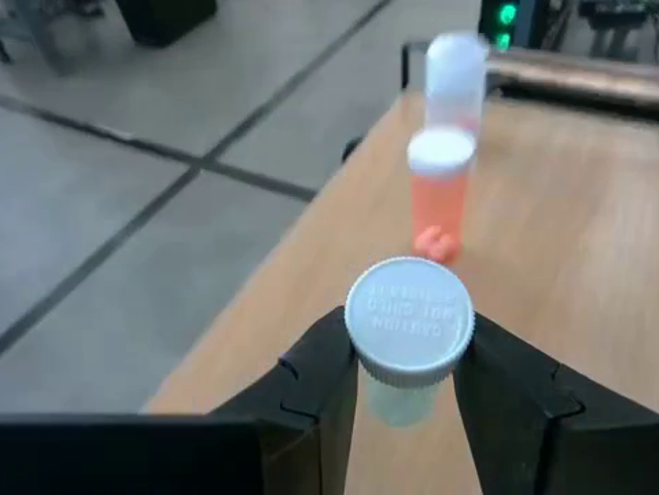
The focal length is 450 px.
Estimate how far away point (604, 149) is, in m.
0.261
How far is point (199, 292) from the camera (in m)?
1.487
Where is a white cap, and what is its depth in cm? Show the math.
Pixel: (408, 319)
Edge pixels: (383, 260), (439, 380)
Span in the image = √((439 − 383)² + (380 − 260)²) = 132 px
True span ≈ 2.8 cm
Depth = focal length × true span ÷ span in the image = 450 × 2.8 ÷ 132 = 9.5 cm
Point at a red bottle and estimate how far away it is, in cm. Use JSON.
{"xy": [440, 193], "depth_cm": 18.3}
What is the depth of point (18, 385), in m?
1.307
